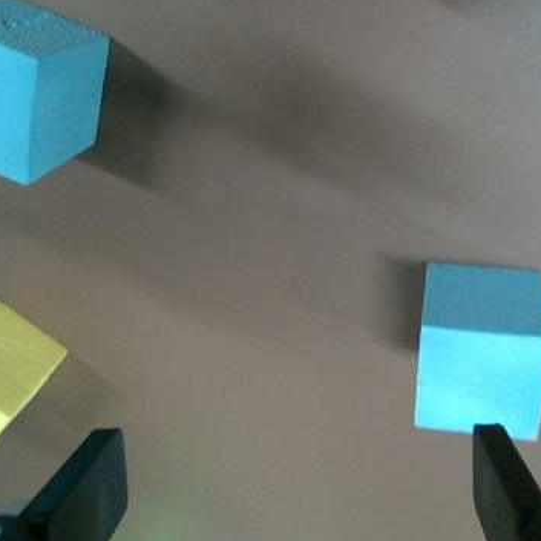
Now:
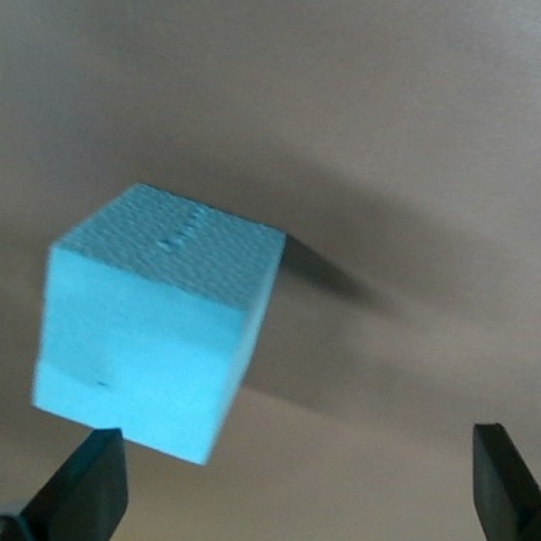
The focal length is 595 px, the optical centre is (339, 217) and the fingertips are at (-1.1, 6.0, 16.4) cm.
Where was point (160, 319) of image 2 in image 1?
out of view
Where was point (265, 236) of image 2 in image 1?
[89, 34]
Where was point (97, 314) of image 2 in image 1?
out of view
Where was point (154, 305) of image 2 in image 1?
out of view
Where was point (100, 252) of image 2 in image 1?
out of view
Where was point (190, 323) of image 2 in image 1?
[5, 68]
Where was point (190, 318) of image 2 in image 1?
[4, 63]
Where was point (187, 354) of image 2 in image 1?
[7, 93]
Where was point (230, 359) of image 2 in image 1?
[35, 96]
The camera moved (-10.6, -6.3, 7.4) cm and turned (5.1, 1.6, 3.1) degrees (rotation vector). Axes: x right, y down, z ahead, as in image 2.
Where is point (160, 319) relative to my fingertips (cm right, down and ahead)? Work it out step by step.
In image 1: out of view, so can't triangulate
Depth ≈ 17.2 cm
Right of the camera = (x − centre x) × depth / focal length = (160 − 339) × 17.2 / 595 = -5.2 cm
Down from the camera = (y − centre y) × depth / focal length = (319 − 217) × 17.2 / 595 = 2.9 cm
From the fingertips = (right, down, depth) − fingertips = (-5.2, 2.9, 17.2) − (-1.1, 6.0, 16.4) = (-4.1, -3.1, 0.8) cm
Between the fingers? no
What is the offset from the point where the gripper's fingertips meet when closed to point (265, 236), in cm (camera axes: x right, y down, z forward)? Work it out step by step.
In image 1: (89, 34)
Lens distortion: small
Without the rotation = (89, 34) rotated by (-5.1, -1.6, -3.1) degrees = (67, 103)
Parallax in x = 67 − 265 = -198 px
Pixels from centre = 67 − 339 = -272 px
Depth = (focal length × move right − pixels from centre × move ahead) / parallax = (595 × (-10.6) − (-272) × 7.4) / (-198) = (-6307 − (-2012.8)) / (-198) = -4294.2 / (-198) = 21.7 cm
Right of the camera = (x − centre x) × depth / focal length = (265 − 339) × 21.7 / 595 = -2.7 cm
Down from the camera = (y − centre y) × depth / focal length = (236 − 217) × 21.7 / 595 = 0.7 cm
From the fingertips = (right, down, depth) − fingertips = (-2.7, 0.7, 21.7) − (-1.1, 6.0, 16.4) = (-1.6, -5.3, 5.3) cm
Between the fingers? no
